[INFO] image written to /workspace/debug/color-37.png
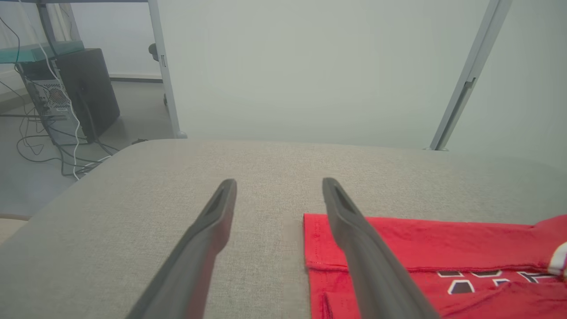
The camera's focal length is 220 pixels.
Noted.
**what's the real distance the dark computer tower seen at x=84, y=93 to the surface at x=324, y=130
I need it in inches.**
~52.4 in

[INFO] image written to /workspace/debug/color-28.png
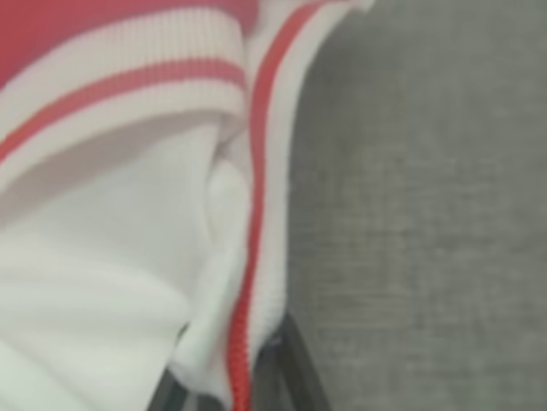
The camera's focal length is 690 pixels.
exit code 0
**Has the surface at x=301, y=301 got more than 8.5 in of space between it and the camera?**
no

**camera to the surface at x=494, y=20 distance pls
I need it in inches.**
~5.0 in

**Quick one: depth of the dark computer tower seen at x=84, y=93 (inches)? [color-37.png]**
~45.3 in

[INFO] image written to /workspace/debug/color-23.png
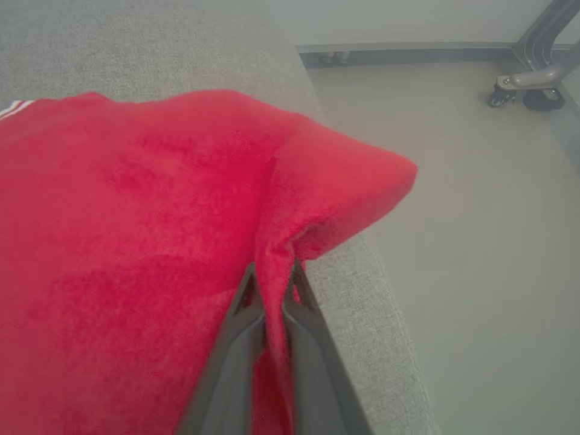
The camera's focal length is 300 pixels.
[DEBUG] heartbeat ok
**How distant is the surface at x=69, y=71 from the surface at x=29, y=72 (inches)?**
~1.1 in

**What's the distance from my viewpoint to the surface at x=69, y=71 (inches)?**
~8.5 in

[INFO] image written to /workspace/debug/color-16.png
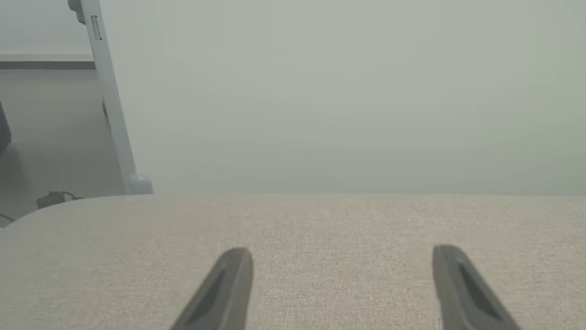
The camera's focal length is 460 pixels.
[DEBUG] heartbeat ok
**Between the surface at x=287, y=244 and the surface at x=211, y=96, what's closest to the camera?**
the surface at x=287, y=244

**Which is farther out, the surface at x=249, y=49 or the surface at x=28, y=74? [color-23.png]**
the surface at x=249, y=49

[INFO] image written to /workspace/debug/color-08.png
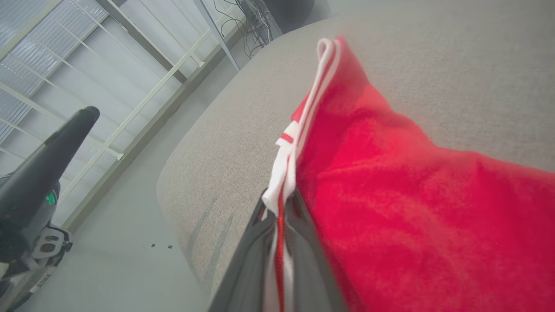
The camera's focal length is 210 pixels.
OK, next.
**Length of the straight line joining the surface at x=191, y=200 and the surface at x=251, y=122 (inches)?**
~5.7 in

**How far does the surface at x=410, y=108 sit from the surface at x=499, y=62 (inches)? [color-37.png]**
~11.8 in

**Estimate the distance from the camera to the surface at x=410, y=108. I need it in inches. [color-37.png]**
~29.6 in

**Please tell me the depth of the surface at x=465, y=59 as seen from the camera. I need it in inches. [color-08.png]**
~6.4 in

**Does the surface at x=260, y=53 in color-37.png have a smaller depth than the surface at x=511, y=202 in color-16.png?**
no

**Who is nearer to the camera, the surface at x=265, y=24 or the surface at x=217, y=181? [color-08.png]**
the surface at x=217, y=181

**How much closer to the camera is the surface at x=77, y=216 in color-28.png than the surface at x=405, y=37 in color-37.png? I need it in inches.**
20.7 in

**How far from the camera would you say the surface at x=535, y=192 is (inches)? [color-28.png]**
~4.3 in

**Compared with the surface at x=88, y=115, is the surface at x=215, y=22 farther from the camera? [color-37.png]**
no

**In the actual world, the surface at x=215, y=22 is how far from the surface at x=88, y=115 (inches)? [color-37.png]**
~41.1 in

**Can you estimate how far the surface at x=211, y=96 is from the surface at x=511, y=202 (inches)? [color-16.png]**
~20.0 in

